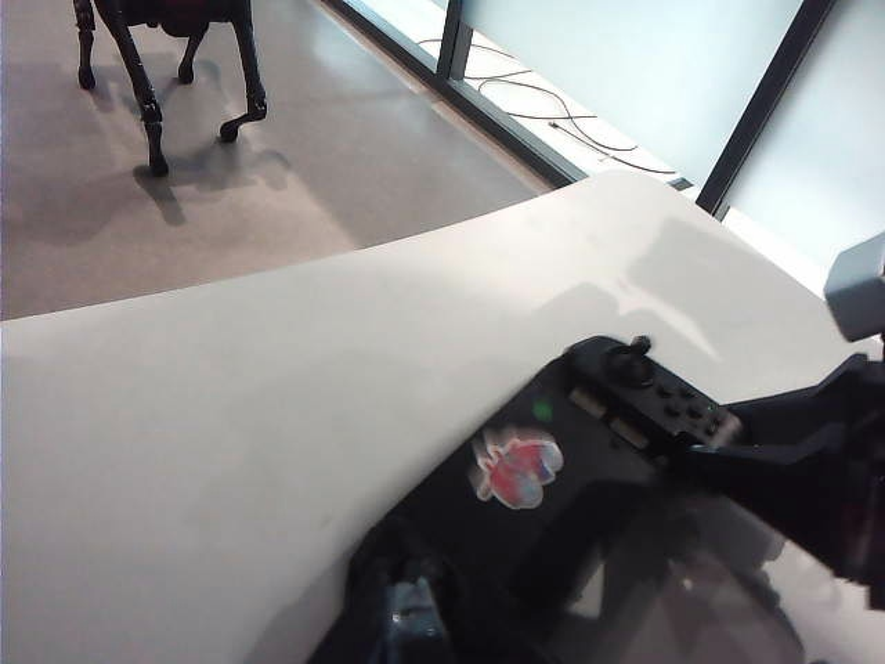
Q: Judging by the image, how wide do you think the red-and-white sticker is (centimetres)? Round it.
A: approx. 4 cm
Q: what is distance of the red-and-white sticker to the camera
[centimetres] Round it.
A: approx. 31 cm
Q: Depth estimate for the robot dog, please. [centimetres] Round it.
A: approx. 140 cm
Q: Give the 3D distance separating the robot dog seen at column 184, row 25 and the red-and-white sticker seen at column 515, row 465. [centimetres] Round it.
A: approx. 146 cm
